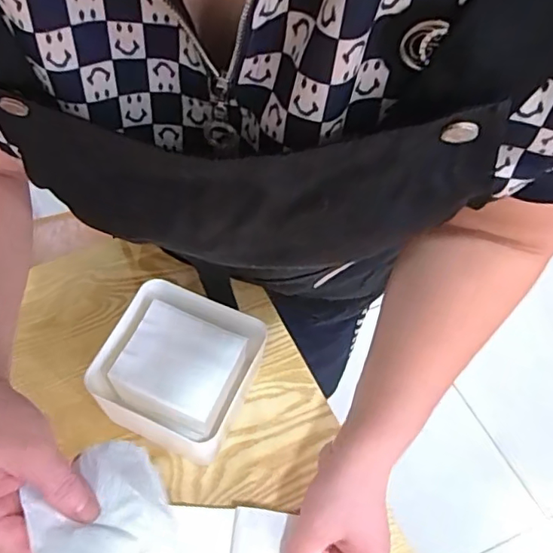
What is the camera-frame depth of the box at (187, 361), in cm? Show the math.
Opposite edges: (207, 299), (140, 436)
Real span across the line of sight ≈ 14.4 cm
Span in the image = sqrt((207 - 140)^2 + (436 - 299)^2) = 153 px
Focal length ≈ 530 px
Distance = focal length * real span / span in the image = 530 * 14.4 / 153 = 49.9 cm
